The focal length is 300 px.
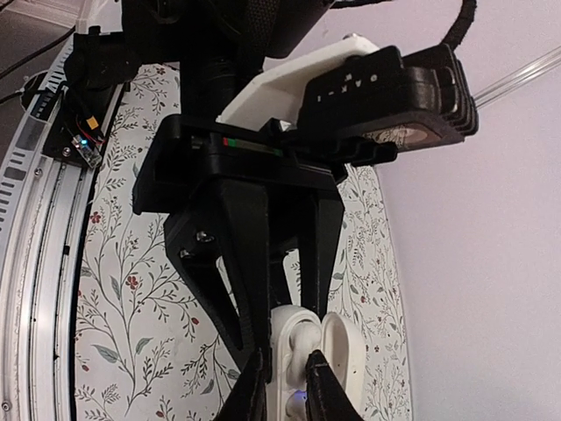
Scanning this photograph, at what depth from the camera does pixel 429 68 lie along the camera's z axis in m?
0.067

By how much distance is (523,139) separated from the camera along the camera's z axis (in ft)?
1.807

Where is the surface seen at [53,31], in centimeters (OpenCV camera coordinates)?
(-38.8, -30.1, 34.0)

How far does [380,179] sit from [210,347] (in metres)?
0.706

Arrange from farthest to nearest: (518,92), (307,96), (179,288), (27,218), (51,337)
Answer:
(518,92)
(179,288)
(27,218)
(51,337)
(307,96)

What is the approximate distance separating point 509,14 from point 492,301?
2.200 feet

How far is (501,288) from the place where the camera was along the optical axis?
534mm

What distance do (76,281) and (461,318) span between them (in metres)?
0.753

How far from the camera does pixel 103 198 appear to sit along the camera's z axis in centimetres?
33.8

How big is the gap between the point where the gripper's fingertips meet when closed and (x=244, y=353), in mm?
21

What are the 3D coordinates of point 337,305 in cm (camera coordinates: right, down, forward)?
(10.8, 18.6, 54.7)

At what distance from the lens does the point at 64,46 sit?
0.350 meters

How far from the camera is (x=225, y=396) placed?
0.342m

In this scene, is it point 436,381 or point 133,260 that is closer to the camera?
point 133,260

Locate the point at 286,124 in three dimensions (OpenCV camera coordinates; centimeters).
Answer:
(0.2, -3.7, 12.9)

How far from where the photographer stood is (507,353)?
0.478 meters

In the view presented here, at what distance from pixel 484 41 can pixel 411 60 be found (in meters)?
0.702

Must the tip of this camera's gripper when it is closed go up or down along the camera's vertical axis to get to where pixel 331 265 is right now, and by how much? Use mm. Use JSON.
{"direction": "up", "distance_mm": 27}

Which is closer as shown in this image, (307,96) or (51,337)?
(307,96)

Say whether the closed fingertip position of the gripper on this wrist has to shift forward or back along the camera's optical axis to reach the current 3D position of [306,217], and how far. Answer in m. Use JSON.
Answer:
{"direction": "forward", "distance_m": 0.039}

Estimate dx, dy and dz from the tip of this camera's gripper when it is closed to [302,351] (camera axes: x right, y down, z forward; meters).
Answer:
(0.006, 0.000, 0.007)

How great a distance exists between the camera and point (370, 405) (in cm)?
49.9

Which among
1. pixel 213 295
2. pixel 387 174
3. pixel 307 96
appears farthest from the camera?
pixel 387 174

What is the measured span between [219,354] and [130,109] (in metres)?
0.384

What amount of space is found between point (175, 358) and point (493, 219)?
70.5 centimetres

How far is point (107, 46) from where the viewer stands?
0.816 ft

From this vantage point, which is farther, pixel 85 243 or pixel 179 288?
pixel 179 288
